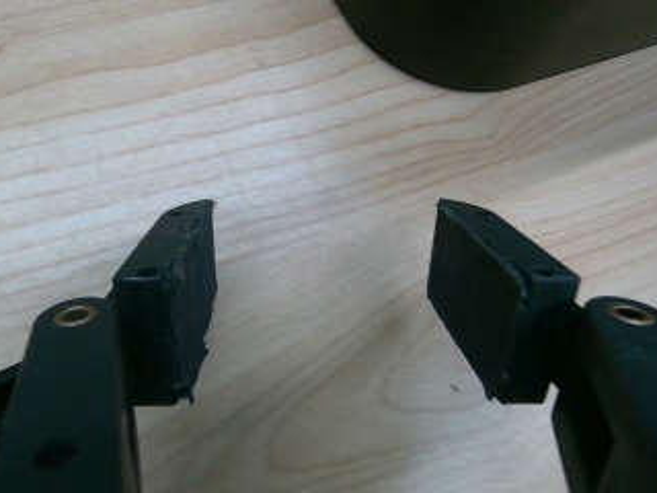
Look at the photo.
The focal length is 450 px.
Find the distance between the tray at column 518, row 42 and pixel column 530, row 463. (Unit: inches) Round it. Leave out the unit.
4

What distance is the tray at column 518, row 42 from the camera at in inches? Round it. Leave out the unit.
5

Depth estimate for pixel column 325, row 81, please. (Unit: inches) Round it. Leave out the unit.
5

